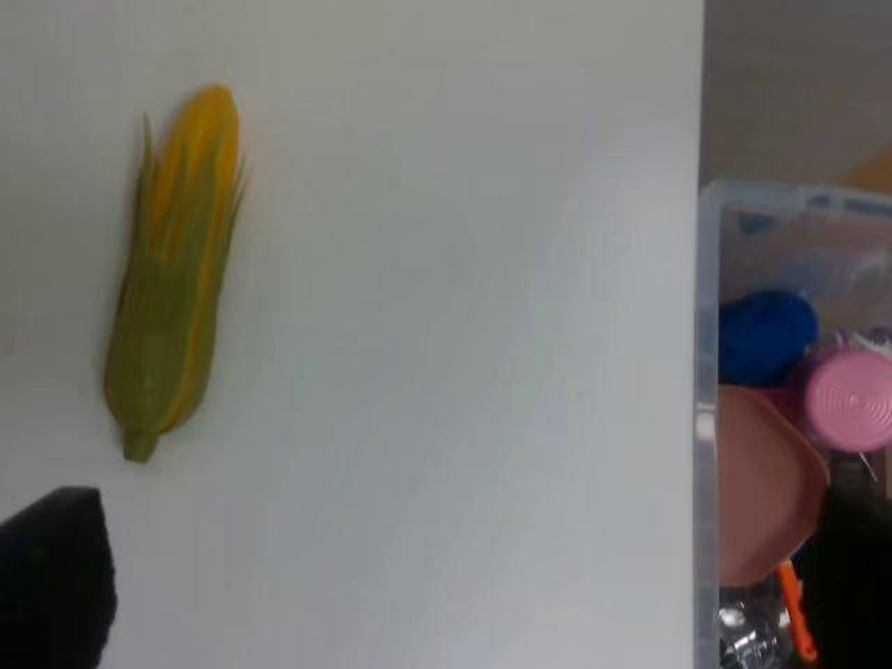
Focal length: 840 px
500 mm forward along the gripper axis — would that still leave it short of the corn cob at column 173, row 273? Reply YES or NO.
NO
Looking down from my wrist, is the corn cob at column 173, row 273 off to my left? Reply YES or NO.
YES
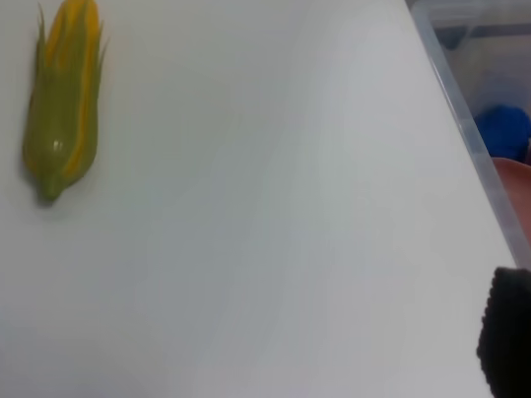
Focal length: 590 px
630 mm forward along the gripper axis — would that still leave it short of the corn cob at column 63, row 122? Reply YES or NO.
NO
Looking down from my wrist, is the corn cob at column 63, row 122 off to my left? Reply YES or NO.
YES
